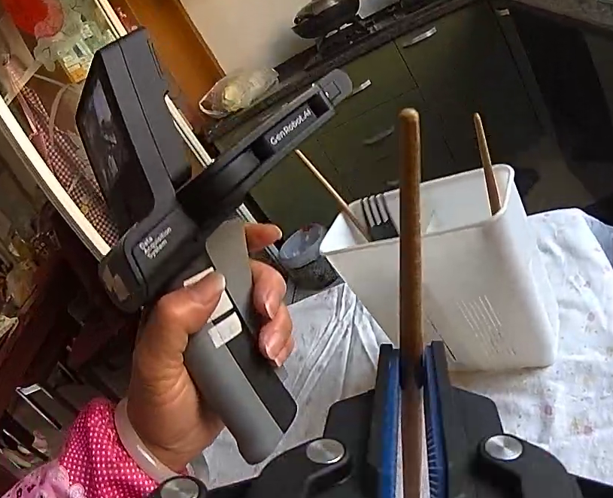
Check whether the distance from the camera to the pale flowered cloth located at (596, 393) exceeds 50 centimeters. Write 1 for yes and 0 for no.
0

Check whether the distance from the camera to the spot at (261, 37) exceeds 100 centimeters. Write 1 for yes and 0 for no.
1

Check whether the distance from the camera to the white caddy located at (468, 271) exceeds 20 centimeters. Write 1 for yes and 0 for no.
1

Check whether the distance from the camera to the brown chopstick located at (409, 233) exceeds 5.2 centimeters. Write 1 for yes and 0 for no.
1

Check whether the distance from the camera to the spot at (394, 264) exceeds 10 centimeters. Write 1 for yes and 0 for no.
1

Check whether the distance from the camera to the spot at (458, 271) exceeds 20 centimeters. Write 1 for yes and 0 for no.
1

